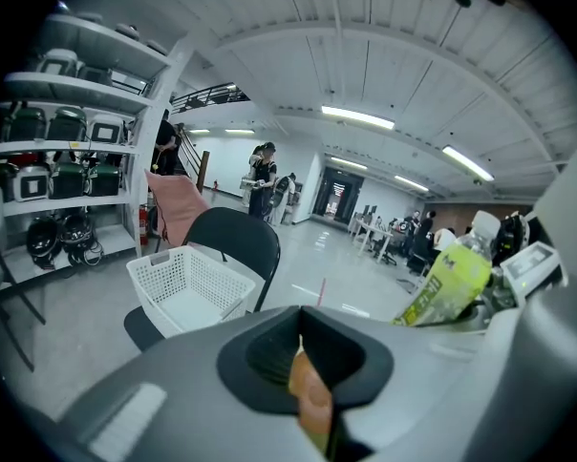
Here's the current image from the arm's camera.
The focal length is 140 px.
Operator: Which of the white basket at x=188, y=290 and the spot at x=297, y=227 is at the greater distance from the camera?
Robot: the spot at x=297, y=227
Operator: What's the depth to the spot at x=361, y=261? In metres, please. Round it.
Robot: The depth is 2.80 m.
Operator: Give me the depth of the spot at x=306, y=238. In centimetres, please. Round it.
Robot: Somewhere near 339 cm.
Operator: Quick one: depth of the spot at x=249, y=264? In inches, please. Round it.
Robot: 20 in, roughly.
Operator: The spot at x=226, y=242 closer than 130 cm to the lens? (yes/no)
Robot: Yes
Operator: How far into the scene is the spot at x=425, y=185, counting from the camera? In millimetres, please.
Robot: Looks like 3460 mm.
